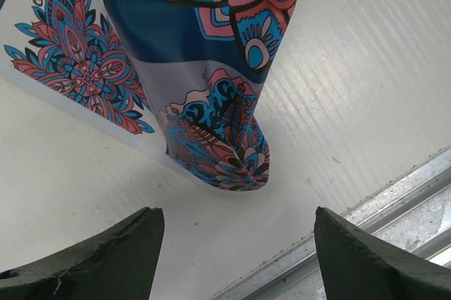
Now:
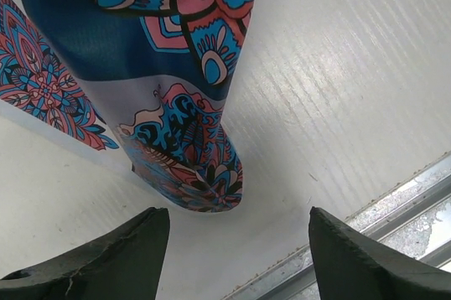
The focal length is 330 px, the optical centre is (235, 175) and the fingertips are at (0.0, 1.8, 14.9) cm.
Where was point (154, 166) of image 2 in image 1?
[195, 144]
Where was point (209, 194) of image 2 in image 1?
[242, 172]
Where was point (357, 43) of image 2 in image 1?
[378, 36]
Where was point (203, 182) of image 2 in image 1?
[238, 160]
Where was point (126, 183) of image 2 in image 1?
[160, 164]
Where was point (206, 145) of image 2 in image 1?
[242, 126]
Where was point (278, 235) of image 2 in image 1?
[302, 214]
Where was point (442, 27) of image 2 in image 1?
out of view
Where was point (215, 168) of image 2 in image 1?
[244, 150]
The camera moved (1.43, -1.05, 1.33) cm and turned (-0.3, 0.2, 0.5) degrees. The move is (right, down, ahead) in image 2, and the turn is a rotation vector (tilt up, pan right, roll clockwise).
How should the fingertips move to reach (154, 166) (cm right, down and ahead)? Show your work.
In image 1: (195, 144)
Lens distortion: small
Corrected for the turn = (195, 144) rotated by (0.3, -0.2, -0.5) degrees = (194, 143)
Disparity in x = 194 - 154 = 40 px
Pixels from centre = 194 - 235 = -41 px
Depth = (focal length × move right - pixels from centre × move ahead) / disparity = (330 × 1.43 - (-41) × 1.33) / 40 = (471.9 - (-54.53)) / 40 = 526.43 / 40 = 13.2 cm
Right of the camera = (x - centre x) × depth / focal length = (154 - 235) × 13.2 / 330 = -3.2 cm
Down from the camera = (y - centre y) × depth / focal length = (166 - 175) × 13.2 / 330 = -0.4 cm
From the fingertips = (right, down, depth) - fingertips = (-3.2, -0.4, 13.2) - (0.0, 1.8, 14.9) = (-3.2, -2.2, -1.7) cm
Would closing now pinch that exact spot? no
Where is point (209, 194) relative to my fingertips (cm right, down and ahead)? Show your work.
In image 1: (242, 172)
Lens distortion: small
Corrected for the turn = (242, 172) rotated by (0.3, -0.2, -0.5) degrees = (241, 170)
Disparity in x = 241 - 209 = 32 px
Pixels from centre = 241 - 235 = 6 px
Depth = (focal length × move right - pixels from centre × move ahead) / disparity = (330 × 1.43 - 6 × 1.33) / 32 = (471.9 - 7.98) / 32 = 463.92 / 32 = 14.5 cm
Right of the camera = (x - centre x) × depth / focal length = (209 - 235) × 14.5 / 330 = -1.1 cm
Down from the camera = (y - centre y) × depth / focal length = (194 - 175) × 14.5 / 330 = 0.8 cm
From the fingertips = (right, down, depth) - fingertips = (-1.1, 0.8, 14.5) - (0.0, 1.8, 14.9) = (-1.1, -1.0, -0.4) cm
Would closing now pinch that exact spot? yes
